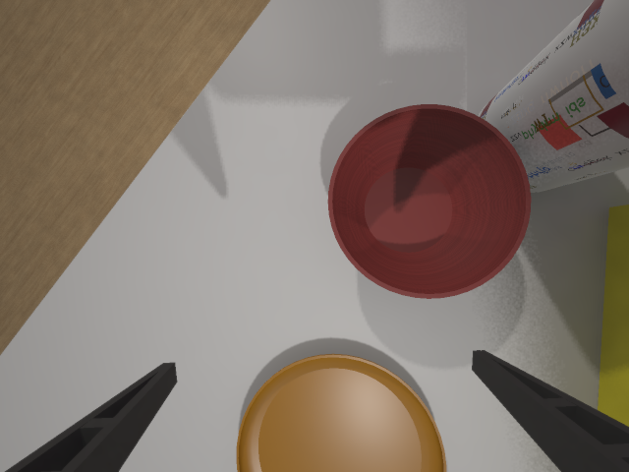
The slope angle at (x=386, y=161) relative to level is 55°.
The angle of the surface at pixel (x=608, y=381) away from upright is 0°.
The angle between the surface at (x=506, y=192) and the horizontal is 63°.
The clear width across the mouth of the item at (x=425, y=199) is 103 mm.
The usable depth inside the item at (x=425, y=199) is 37 mm.
